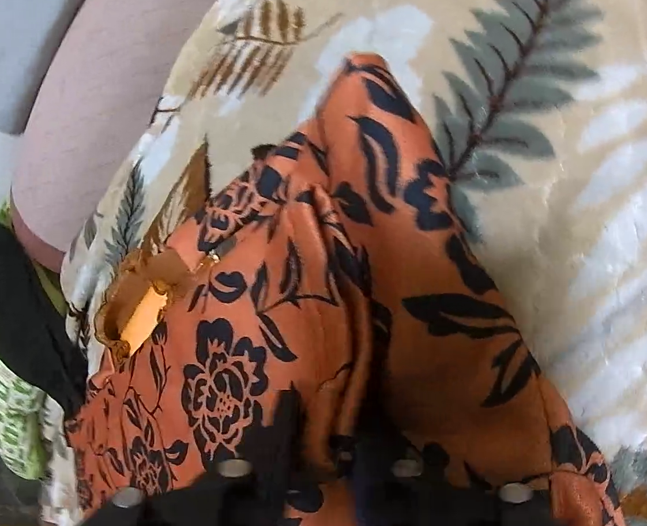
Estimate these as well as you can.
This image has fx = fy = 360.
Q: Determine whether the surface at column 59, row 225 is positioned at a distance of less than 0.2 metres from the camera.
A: No.
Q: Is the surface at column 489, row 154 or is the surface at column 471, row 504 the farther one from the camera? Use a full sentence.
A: Of the pair the surface at column 489, row 154 and the surface at column 471, row 504, the one farther out is the surface at column 489, row 154.
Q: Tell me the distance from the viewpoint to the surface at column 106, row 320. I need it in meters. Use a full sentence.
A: The camera depth at the surface at column 106, row 320 is 0.246 metres.
